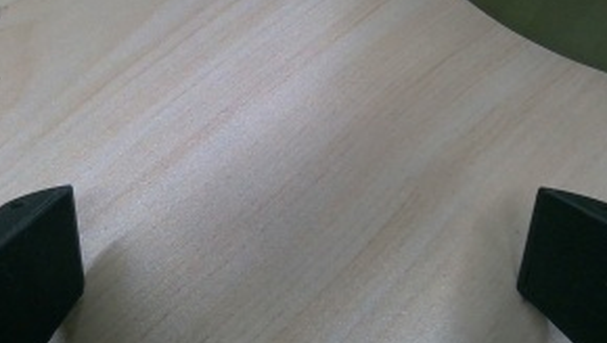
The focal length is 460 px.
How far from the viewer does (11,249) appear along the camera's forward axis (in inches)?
2.42

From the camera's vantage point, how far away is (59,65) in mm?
117

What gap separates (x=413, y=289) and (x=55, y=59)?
4.28 inches

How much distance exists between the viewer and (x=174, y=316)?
9.2 centimetres

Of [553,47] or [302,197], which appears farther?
[553,47]

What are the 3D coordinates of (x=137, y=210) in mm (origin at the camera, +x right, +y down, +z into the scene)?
(-38, 9, 102)

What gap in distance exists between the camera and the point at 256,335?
92mm

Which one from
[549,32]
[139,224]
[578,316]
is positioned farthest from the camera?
[549,32]

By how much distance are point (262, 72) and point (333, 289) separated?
0.060 m

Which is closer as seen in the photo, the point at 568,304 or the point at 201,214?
the point at 568,304

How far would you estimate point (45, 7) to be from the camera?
0.127 metres

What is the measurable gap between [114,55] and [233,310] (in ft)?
0.251

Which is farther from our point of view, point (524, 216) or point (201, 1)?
point (201, 1)

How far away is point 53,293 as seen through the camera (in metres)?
0.072

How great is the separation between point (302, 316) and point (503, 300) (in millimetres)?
43

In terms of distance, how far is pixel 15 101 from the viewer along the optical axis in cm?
11.1

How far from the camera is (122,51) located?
12.1cm

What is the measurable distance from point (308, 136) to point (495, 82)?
0.054 m

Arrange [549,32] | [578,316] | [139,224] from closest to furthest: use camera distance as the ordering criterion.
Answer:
[578,316] → [139,224] → [549,32]

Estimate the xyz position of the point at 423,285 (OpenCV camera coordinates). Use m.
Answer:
(0.026, 0.025, 0.101)

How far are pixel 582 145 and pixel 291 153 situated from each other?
7.4cm

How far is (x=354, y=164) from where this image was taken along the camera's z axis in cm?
11.2

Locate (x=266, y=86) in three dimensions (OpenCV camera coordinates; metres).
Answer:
(-0.010, -0.022, 0.120)
